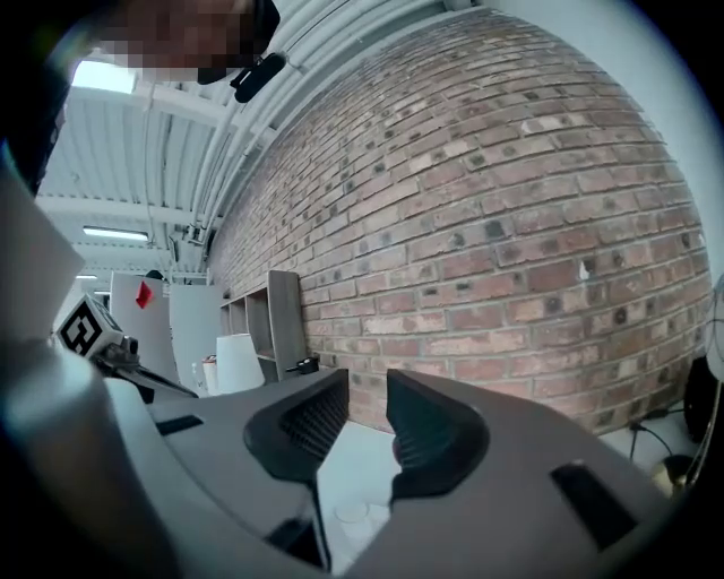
[request] Is the spot at (518,325) in front of the spot at (240,153), as seen from the camera?
[reply] Yes.
[request] Report the depth value at the spot at (485,191).
[reply] Along the camera's viewing axis, the spot at (485,191) is 304 mm out.
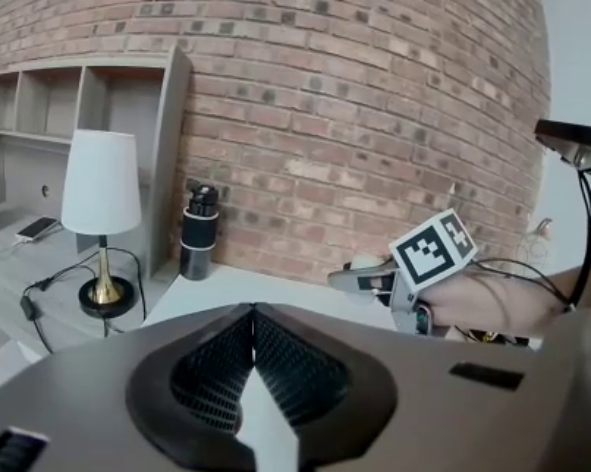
[request] Is the spot at (178,66) in front of the spot at (178,346), as seen from the camera?
[reply] No.
[request] Report the depth value at the spot at (338,148).
[reply] Along the camera's viewing axis, the spot at (338,148) is 577 mm out.
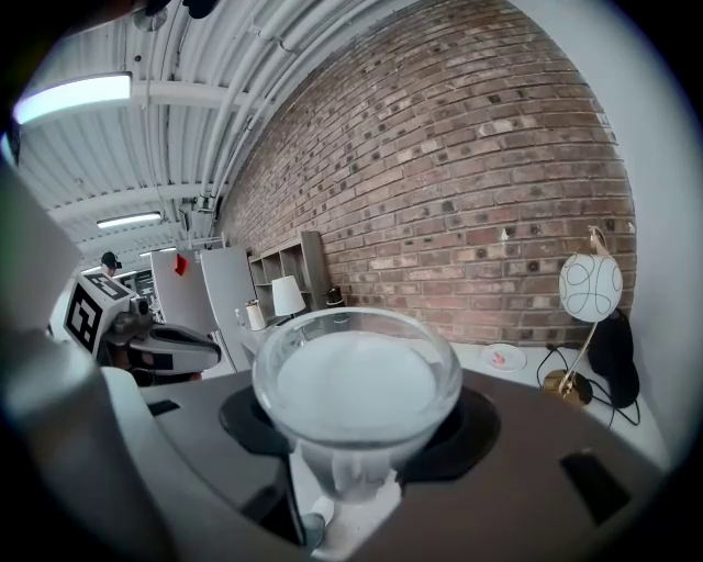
[request] Is the spot at (466,165) in front of the spot at (323,187), as seen from the camera?
[reply] Yes.
[request] Report the depth value at the spot at (252,235).
[reply] Along the camera's viewing axis, the spot at (252,235) is 1663 mm out.
